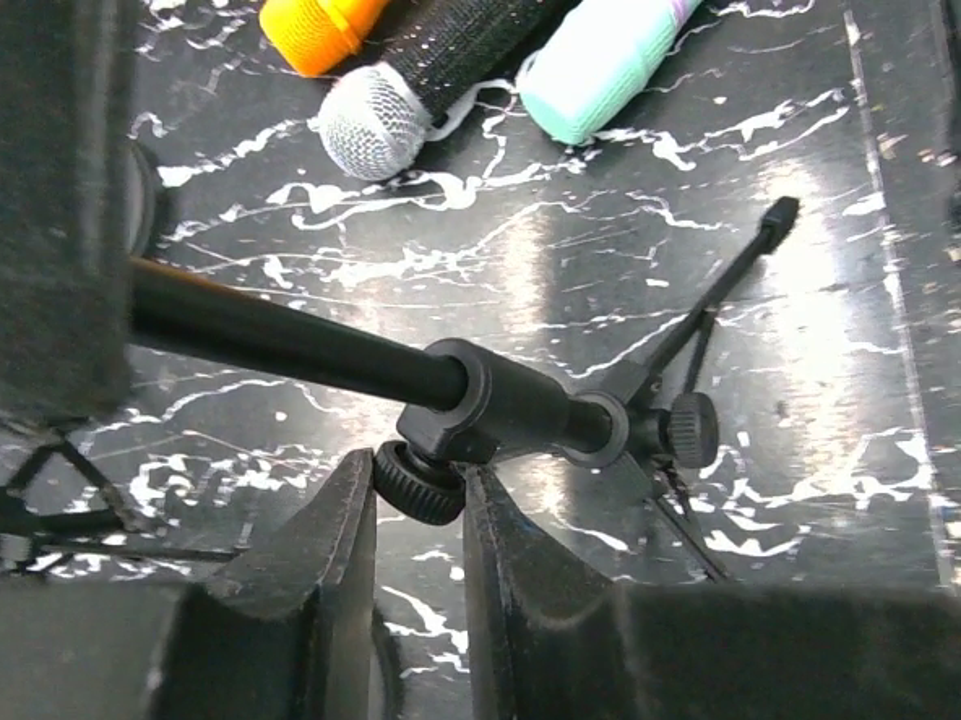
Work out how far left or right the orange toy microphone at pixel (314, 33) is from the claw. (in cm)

Left: 5.7 cm.

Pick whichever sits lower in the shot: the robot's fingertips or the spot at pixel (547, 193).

The robot's fingertips.

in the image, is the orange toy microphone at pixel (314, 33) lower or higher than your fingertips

Higher.

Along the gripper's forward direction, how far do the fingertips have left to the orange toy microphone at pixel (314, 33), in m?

0.263 m.

